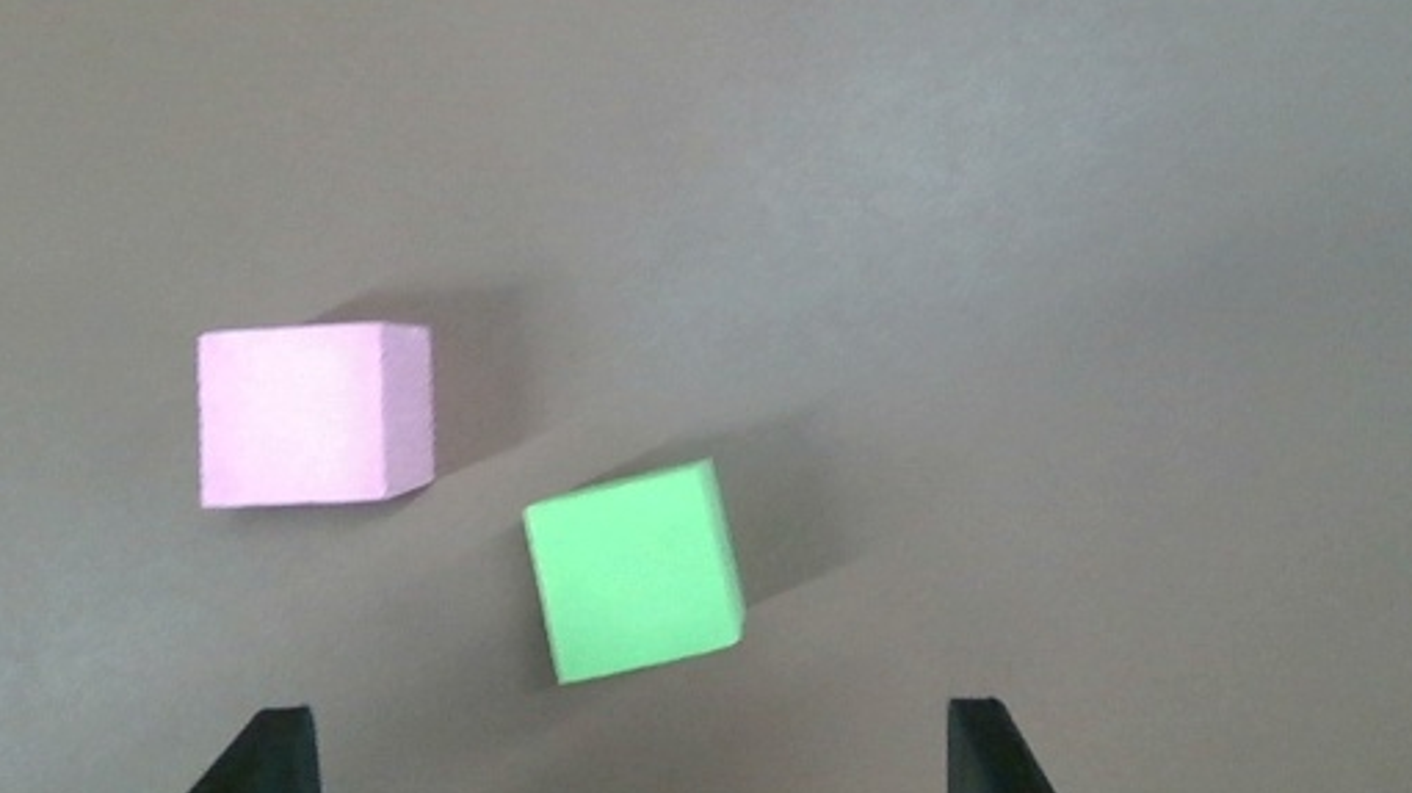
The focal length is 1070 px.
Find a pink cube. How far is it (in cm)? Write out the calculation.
Pixel: (310, 413)
Endpoints: (199, 419), (433, 409)
Apparent span = sqrt((433 - 199)^2 + (419 - 409)^2) = 234 px
True span ≈ 8.2 cm
Distance = focal length * true span / apparent span = 1070 * 8.2 / 234 = 37.5 cm
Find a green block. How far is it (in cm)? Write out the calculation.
Pixel: (636, 573)
Endpoints: (544, 594), (730, 552)
Apparent span = sqrt((730 - 544)^2 + (594 - 552)^2) = 191 px
True span ≈ 6.3 cm
Distance = focal length * true span / apparent span = 1070 * 6.3 / 191 = 35.3 cm
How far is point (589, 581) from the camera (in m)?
0.35
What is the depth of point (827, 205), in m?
0.41
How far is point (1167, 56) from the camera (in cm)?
40.8
